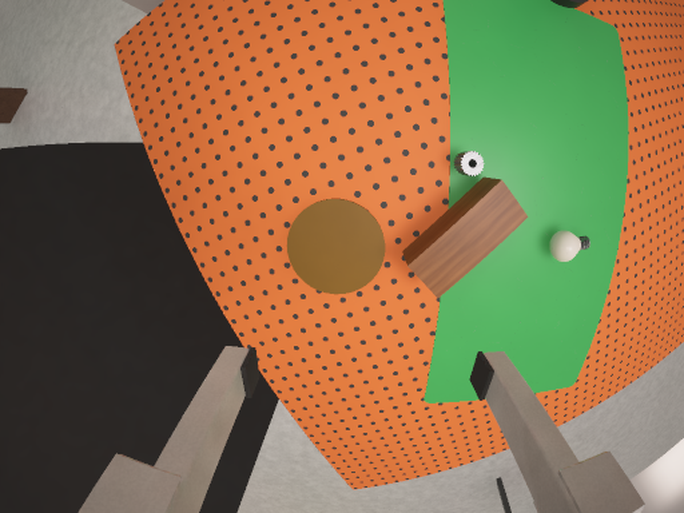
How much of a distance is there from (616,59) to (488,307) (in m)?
0.33

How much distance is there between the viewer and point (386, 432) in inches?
13.84

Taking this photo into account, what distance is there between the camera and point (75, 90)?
43.23 inches

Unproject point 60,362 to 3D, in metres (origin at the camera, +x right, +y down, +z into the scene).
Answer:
(-0.385, 0.145, 0.267)

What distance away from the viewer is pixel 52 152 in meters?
0.33

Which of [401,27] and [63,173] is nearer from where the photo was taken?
[401,27]

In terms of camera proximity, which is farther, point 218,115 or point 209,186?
point 209,186

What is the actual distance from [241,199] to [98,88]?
1.73 meters

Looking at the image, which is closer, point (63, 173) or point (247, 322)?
point (247, 322)

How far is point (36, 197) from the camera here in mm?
290

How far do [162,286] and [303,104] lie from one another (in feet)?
1.57

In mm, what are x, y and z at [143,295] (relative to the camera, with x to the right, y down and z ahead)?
(-369, 73, 475)

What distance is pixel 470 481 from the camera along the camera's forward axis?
5.607 ft

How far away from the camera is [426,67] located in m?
0.23

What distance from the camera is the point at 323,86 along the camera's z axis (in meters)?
0.24

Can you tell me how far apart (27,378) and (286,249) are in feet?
1.27

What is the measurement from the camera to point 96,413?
0.944 ft
